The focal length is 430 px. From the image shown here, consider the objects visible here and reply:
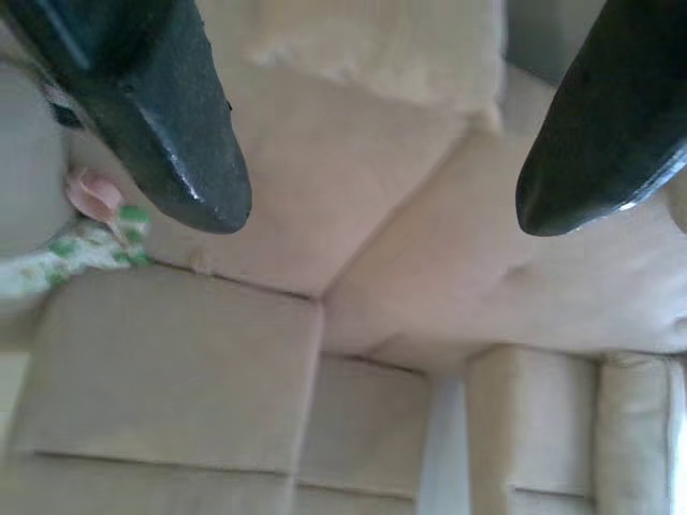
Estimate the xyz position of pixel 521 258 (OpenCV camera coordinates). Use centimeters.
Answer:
(35.2, -0.6, 85.1)

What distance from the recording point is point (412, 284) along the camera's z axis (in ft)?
3.085

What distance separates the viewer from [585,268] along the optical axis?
86.8cm

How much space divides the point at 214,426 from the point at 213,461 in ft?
0.235

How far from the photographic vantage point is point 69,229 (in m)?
0.736

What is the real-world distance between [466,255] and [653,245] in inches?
13.98

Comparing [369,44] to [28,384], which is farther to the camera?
[28,384]

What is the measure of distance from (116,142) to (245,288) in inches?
36.04

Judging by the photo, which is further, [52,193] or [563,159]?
[52,193]

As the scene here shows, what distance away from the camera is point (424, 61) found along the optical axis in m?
0.396

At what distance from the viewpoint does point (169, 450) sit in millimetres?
858

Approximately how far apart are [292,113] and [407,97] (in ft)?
0.647

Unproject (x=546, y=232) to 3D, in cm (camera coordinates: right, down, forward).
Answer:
(4.7, -0.7, 9.9)

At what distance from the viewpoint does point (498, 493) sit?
1074 mm

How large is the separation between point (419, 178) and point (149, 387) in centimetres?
66.3

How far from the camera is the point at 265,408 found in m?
0.920

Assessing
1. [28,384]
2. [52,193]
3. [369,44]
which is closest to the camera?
[369,44]

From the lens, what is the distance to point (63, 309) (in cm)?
82.4

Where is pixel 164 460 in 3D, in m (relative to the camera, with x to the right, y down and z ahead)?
(-0.360, 0.403, 0.855)

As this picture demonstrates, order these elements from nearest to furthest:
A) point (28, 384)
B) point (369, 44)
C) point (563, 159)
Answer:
point (563, 159) → point (369, 44) → point (28, 384)

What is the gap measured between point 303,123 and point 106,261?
0.500 meters

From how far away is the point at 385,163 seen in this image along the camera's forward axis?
0.659 m
